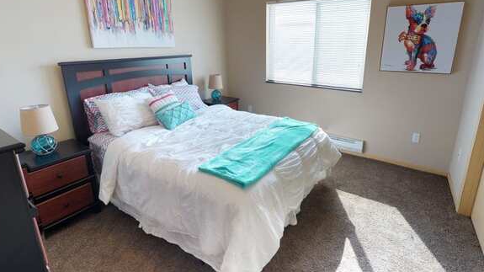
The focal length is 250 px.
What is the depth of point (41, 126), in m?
1.833
